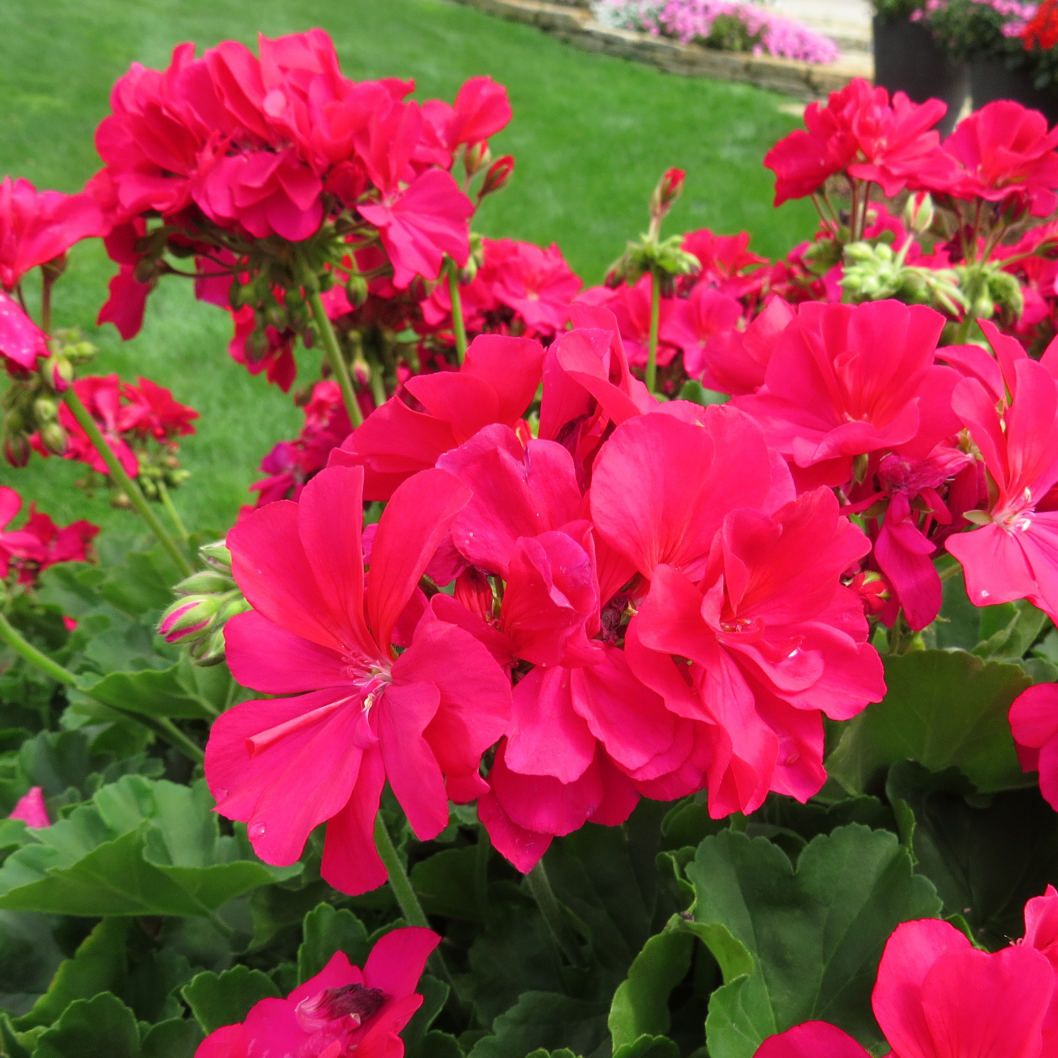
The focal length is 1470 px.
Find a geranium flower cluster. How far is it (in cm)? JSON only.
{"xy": [534, 615], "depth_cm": 20.6}
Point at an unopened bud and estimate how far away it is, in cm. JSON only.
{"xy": [188, 618], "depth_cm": 24.9}
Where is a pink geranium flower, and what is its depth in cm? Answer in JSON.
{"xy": [348, 676], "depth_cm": 22.2}
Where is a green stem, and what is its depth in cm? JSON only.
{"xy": [125, 479], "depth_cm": 36.8}
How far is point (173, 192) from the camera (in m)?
0.318
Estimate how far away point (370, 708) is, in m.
0.216
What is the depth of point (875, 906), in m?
0.261
